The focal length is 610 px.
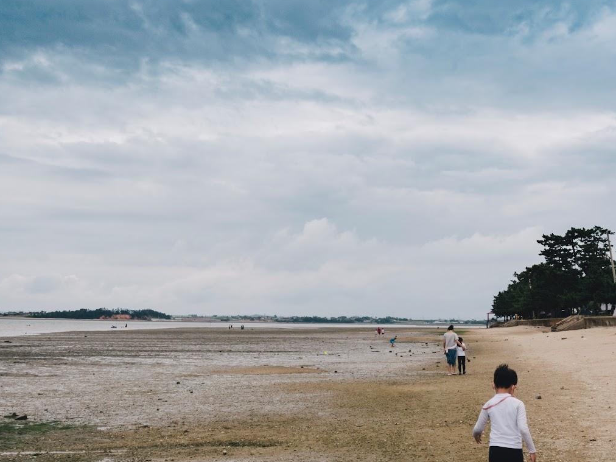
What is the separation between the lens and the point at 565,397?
57.8 feet

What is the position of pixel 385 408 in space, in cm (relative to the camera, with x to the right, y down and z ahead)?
(228, 526, 1772)

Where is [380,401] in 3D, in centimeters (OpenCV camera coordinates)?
(233, 548, 1920)

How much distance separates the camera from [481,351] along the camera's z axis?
4737 centimetres

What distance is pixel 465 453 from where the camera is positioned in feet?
37.2

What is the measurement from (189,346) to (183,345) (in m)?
2.75

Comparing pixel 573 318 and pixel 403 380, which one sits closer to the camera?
pixel 403 380

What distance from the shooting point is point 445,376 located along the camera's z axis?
26.8m

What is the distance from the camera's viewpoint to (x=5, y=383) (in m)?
26.0

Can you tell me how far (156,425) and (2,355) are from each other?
107ft

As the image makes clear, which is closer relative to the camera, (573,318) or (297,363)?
(297,363)

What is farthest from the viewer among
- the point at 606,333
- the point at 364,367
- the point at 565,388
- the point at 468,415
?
the point at 606,333

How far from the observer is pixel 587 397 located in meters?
17.3

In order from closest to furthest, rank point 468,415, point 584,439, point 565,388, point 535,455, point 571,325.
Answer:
1. point 535,455
2. point 584,439
3. point 468,415
4. point 565,388
5. point 571,325

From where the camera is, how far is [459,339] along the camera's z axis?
2808 centimetres

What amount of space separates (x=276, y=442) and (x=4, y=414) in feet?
30.7

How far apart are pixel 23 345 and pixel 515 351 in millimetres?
44038

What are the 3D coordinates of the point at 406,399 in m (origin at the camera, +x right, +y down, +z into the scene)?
(3.19, 5.48, 19.39)

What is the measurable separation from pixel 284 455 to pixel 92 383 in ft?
55.8

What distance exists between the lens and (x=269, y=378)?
1087 inches

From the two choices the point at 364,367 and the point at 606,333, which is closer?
the point at 364,367

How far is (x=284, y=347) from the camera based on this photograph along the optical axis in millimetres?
59079

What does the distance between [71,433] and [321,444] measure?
20.7 feet
